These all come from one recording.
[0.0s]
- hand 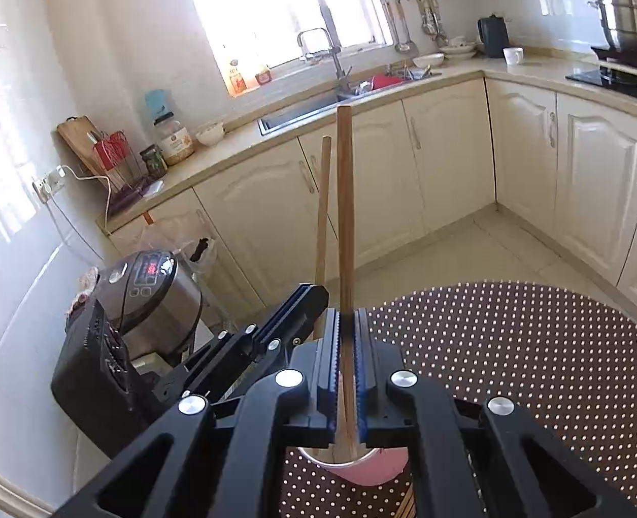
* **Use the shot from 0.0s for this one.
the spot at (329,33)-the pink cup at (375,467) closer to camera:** the pink cup at (375,467)
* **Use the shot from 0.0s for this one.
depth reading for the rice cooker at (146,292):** 23.2 inches
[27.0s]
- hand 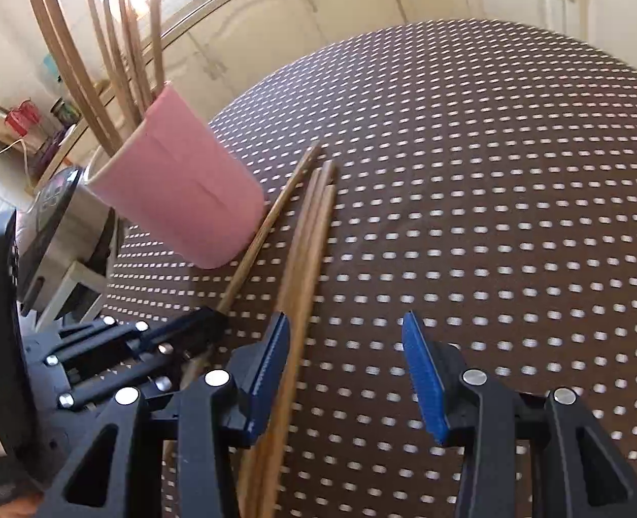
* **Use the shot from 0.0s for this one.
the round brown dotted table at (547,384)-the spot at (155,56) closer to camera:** the round brown dotted table at (547,384)
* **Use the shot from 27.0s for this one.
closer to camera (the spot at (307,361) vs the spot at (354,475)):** the spot at (354,475)
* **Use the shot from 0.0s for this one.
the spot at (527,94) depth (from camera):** 35.2 inches
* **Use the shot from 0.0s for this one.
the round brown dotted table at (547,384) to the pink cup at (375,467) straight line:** 8.6 inches
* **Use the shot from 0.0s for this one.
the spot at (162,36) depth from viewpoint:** 47.4 inches
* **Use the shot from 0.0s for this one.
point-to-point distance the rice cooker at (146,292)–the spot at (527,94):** 55.4 inches
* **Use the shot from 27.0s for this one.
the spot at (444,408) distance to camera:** 2.7 inches
